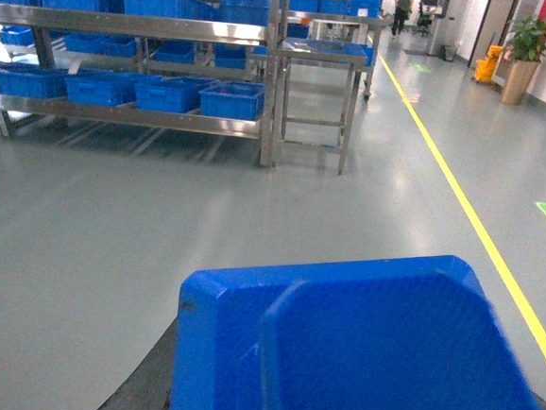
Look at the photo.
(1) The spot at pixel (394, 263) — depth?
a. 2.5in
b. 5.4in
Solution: a
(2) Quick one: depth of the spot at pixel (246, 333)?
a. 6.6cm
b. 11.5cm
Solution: a
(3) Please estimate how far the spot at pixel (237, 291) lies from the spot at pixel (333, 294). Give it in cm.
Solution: 1.7cm
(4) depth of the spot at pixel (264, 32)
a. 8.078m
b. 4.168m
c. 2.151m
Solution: c
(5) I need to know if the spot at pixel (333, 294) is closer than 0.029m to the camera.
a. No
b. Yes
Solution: a
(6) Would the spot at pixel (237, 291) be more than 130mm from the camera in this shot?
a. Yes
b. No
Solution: b
